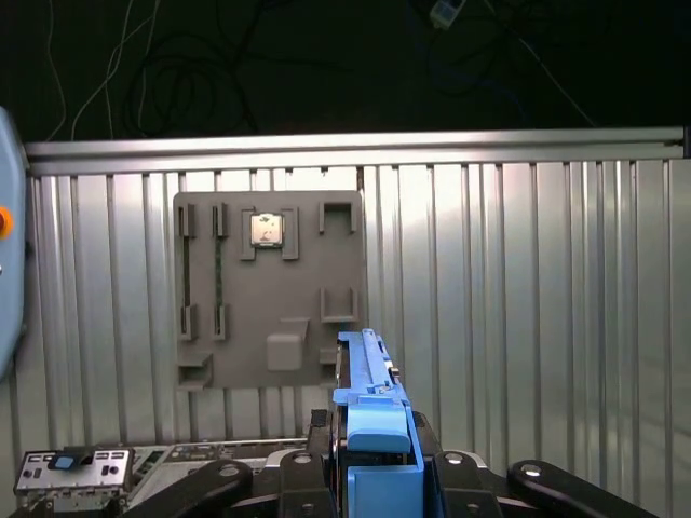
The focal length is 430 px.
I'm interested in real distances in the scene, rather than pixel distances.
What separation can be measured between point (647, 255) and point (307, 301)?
40.1 cm

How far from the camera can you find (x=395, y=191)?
19.05 inches

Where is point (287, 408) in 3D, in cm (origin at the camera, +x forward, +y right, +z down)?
(48.2, -6.3, 16.0)

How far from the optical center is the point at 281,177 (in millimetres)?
476

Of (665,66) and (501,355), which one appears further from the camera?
(665,66)

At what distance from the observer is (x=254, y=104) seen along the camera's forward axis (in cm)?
127.8

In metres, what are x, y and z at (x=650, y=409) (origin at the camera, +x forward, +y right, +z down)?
(0.499, 0.362, 0.168)

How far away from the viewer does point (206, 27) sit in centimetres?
126.7

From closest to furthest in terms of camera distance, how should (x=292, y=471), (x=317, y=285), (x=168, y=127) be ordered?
(x=292, y=471)
(x=317, y=285)
(x=168, y=127)

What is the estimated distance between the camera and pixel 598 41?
133.0 cm

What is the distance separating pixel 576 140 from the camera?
485 millimetres

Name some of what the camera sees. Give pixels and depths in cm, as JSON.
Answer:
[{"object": "table", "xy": [540, 324], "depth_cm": 49.3}]

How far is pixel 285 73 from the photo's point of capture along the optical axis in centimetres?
128.1

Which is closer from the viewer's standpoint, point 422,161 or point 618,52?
point 422,161

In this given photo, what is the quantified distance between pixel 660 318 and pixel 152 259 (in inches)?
23.23

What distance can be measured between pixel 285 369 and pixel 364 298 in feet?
0.555

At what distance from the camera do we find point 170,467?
0.417 meters

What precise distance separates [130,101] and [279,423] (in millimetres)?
1168
